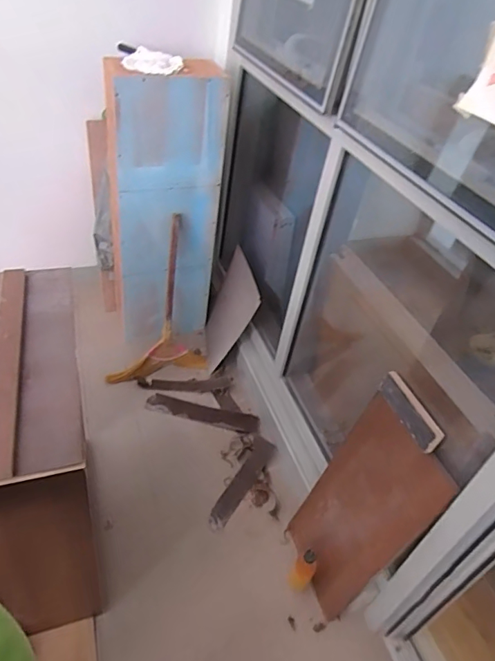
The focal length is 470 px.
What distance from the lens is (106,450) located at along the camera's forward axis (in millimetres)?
1597

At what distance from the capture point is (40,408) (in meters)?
0.862

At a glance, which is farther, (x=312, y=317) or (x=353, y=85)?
(x=312, y=317)

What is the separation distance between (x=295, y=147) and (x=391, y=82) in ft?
1.964

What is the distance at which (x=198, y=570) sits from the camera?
134.2 cm

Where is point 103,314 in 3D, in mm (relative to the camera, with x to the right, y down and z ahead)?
(-644, -78, 2056)

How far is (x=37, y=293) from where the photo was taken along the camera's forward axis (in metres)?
1.057

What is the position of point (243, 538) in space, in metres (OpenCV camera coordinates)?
(-0.017, 0.595, 1.413)

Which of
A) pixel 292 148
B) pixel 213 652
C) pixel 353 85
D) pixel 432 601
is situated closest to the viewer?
pixel 353 85

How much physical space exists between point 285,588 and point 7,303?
103.0cm

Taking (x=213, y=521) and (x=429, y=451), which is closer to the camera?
(x=429, y=451)

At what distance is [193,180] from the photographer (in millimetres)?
1539

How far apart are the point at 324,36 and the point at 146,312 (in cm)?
115.8

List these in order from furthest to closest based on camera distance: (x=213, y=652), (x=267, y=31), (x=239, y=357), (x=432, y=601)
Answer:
(x=239, y=357) → (x=267, y=31) → (x=213, y=652) → (x=432, y=601)

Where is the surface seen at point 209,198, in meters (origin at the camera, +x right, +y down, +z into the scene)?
(-0.137, -0.468, 1.601)

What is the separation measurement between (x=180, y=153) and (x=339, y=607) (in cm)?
135.8

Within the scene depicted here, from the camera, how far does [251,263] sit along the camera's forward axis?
6.459ft

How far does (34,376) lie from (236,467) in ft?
2.799

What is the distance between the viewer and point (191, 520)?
1445mm

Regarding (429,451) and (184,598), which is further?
(184,598)

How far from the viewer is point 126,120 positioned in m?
1.354

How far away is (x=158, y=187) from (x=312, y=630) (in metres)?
1.350

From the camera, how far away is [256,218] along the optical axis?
188.9 centimetres
